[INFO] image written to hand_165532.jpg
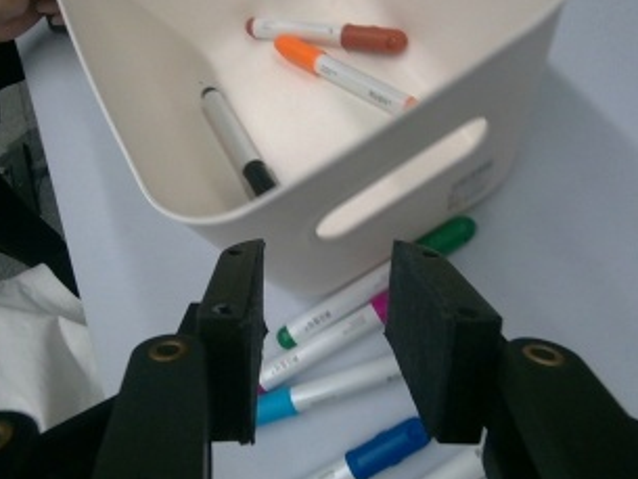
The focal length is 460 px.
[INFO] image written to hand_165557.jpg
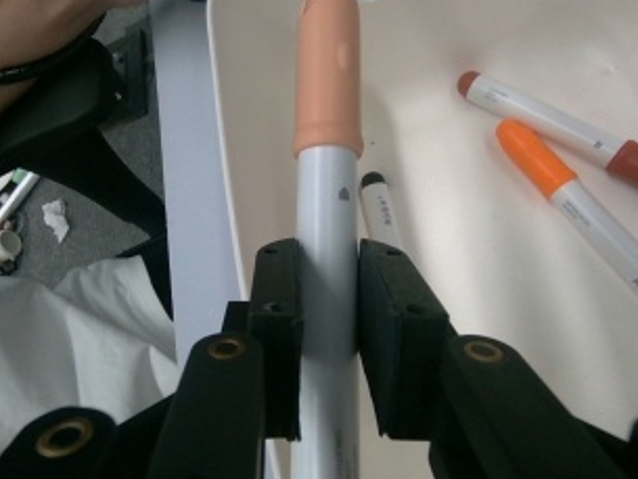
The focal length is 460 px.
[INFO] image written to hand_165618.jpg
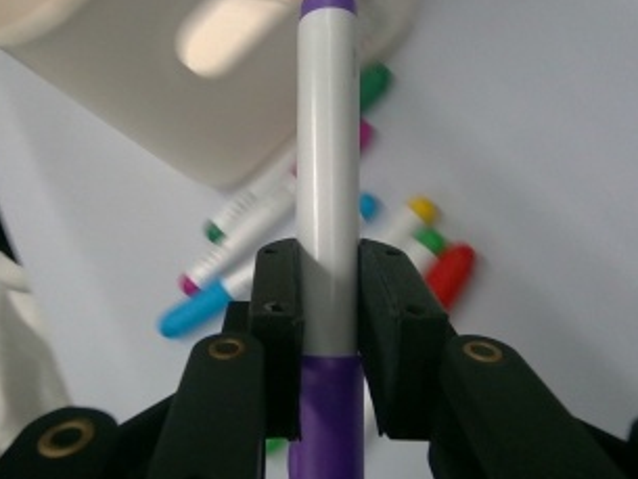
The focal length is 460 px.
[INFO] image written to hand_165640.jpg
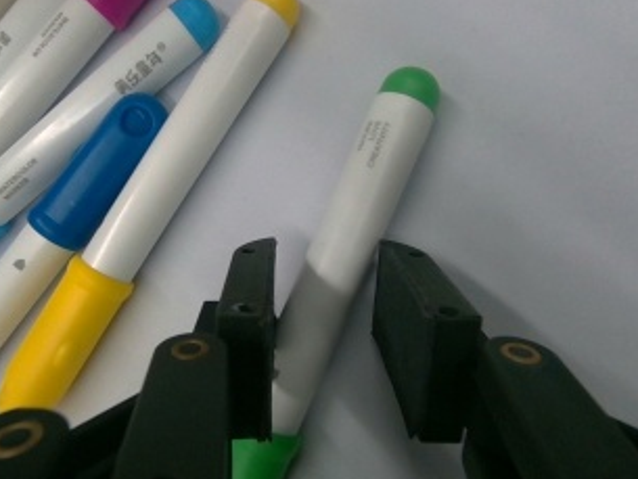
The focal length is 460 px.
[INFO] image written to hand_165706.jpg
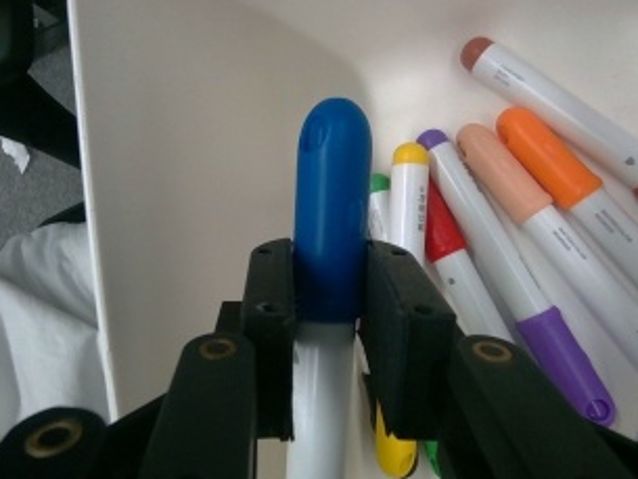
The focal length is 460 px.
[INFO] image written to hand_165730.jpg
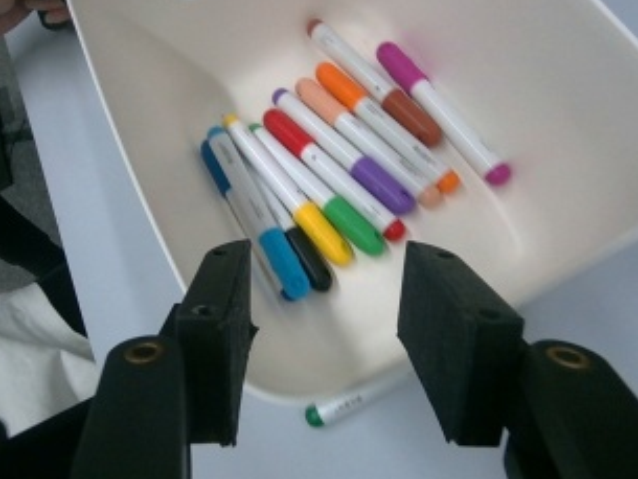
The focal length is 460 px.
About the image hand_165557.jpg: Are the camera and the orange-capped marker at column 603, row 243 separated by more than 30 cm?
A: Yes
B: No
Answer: B: No
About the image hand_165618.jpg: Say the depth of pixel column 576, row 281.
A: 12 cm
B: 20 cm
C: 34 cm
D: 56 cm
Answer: B: 20 cm
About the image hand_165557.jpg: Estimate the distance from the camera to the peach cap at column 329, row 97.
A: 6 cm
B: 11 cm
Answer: B: 11 cm
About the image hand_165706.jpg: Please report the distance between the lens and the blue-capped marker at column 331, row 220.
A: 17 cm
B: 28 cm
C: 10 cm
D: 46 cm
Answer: C: 10 cm
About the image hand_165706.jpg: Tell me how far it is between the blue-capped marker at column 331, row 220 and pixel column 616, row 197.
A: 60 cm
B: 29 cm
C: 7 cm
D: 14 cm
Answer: D: 14 cm
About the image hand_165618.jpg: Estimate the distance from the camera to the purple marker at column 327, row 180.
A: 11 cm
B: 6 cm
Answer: A: 11 cm
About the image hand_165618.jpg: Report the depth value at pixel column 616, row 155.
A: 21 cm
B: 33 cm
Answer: A: 21 cm
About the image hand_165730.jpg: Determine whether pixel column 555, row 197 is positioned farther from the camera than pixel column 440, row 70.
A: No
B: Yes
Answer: A: No
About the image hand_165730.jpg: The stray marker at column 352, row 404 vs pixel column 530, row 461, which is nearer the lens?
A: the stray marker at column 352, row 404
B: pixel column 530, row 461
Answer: B: pixel column 530, row 461
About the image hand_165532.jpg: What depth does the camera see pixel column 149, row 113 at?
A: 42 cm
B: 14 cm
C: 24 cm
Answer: C: 24 cm
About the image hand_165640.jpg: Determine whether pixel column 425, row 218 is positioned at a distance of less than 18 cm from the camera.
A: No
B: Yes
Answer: B: Yes
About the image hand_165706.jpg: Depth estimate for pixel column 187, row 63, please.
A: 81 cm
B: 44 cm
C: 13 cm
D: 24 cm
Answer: C: 13 cm
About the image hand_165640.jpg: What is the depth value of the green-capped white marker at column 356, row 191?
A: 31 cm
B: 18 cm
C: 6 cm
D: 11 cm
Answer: D: 11 cm
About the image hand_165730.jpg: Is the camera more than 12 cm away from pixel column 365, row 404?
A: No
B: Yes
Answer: B: Yes
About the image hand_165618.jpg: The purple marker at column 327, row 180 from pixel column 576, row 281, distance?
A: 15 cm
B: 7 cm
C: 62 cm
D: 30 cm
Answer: A: 15 cm
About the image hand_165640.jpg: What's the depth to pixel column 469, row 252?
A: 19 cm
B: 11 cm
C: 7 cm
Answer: B: 11 cm
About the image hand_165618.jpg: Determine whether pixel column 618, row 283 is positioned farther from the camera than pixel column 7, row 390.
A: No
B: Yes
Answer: A: No
